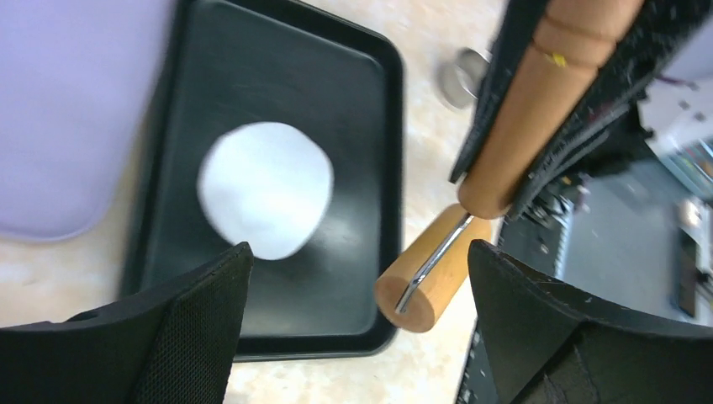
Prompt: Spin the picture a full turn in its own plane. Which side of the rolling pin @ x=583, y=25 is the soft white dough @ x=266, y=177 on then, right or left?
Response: Left

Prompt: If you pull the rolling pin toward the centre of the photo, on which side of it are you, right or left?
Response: Left

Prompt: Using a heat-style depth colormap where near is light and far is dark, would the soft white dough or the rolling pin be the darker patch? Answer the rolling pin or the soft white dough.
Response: The soft white dough

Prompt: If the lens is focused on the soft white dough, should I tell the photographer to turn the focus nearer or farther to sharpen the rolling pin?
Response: Nearer

